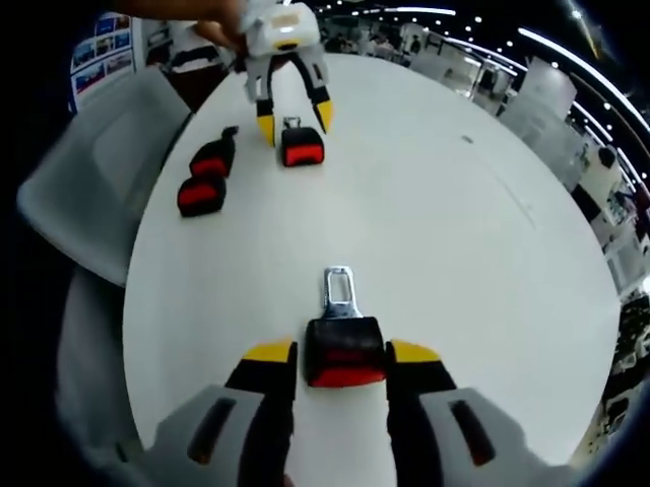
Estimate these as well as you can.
Q1. How far off is the surface at [220, 201] from whoever took this picture? Answer in mm.
A1. 191 millimeters

Q2. What's the depth of the surface at [417, 94] in this frame? Answer in mm.
A2. 555 millimeters

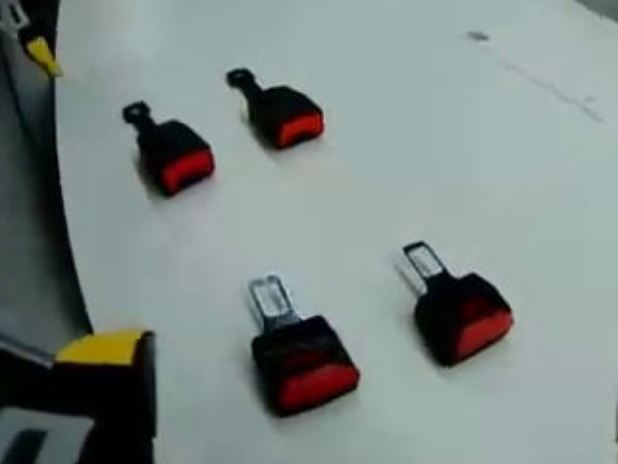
Q3. How far off is the surface at [516, 305] from whoever took this picture? Answer in mm.
A3. 274 millimeters

Q4. What's the depth of the surface at [214, 359] in this frame? Answer in mm.
A4. 234 millimeters

